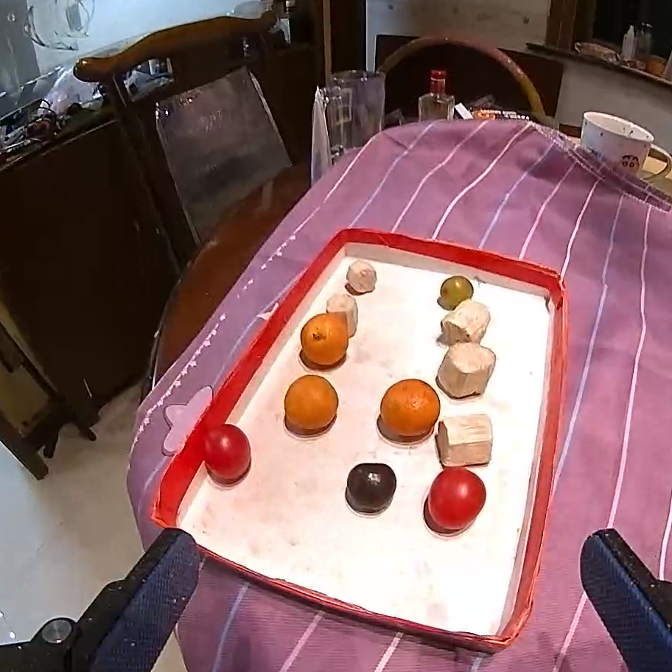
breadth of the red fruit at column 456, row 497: 30 mm
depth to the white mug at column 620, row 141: 451 mm
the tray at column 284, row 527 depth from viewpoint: 247 mm
